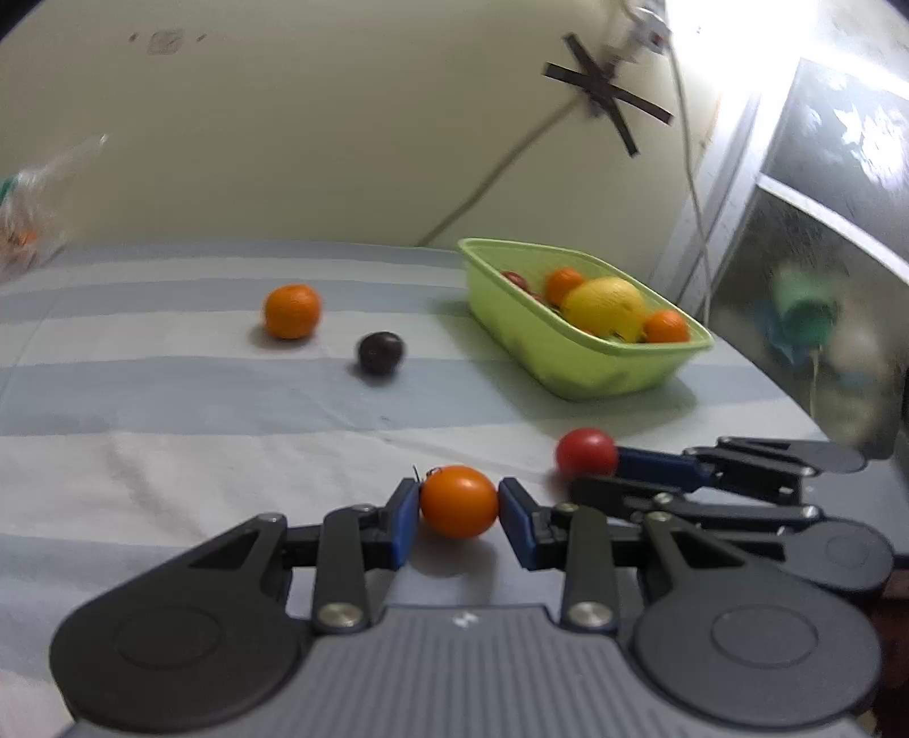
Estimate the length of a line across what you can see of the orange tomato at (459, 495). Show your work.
True span ~ 2.6 cm
Edge pixels: (459, 465), (459, 538)
Span in the image = 538 - 465 = 73 px
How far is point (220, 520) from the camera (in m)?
0.14
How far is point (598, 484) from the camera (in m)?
0.17
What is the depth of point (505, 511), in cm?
13.6
